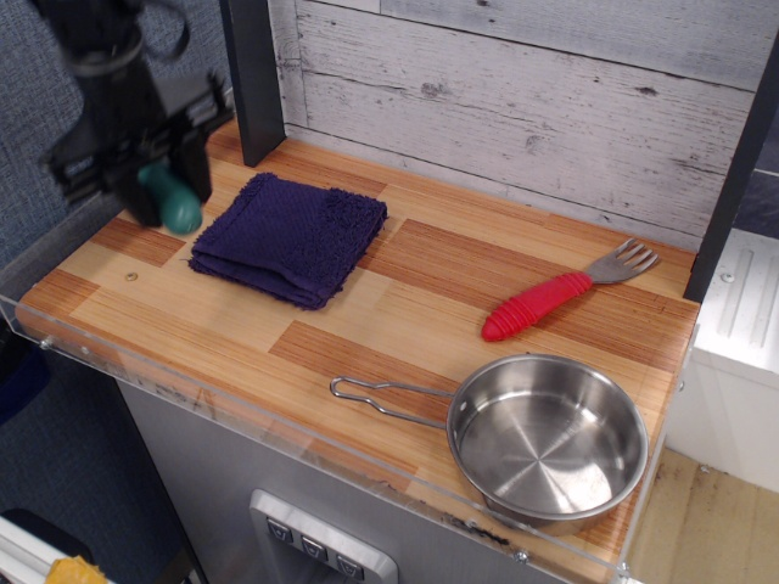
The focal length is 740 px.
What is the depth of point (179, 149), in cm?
39.7
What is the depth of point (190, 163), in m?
0.404
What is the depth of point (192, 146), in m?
0.398
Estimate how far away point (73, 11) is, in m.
0.318
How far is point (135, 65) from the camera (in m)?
0.341
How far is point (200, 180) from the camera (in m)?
0.418
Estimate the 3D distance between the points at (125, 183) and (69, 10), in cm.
9.4
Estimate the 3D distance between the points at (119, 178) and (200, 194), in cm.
5.3
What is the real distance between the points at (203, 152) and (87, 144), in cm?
6.1
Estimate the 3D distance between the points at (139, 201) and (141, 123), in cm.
4.7
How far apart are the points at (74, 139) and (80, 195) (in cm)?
3.0
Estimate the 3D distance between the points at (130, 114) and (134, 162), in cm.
3.4
